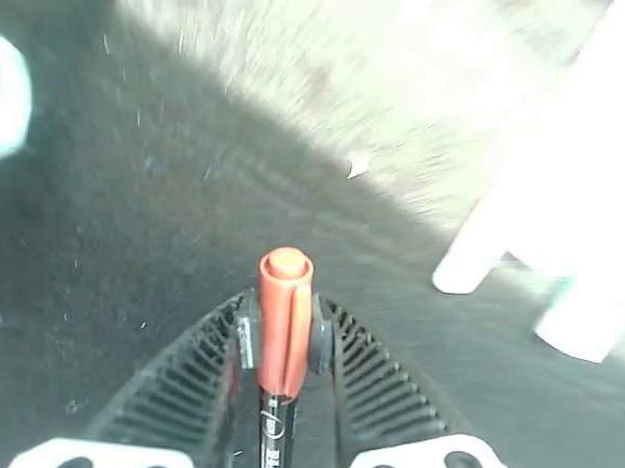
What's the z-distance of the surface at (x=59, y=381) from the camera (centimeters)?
21.3
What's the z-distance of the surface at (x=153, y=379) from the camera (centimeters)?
9.7
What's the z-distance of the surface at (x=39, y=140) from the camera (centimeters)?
18.1
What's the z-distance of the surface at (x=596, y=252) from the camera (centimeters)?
20.3
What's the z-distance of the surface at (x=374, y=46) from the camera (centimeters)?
17.3
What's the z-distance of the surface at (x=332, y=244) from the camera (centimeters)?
19.9
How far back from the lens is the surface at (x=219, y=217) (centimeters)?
19.3
